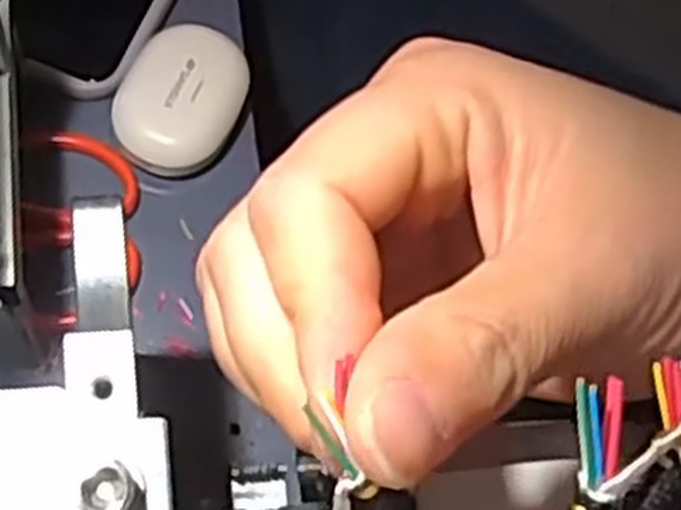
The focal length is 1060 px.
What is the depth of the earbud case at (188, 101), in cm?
40.1
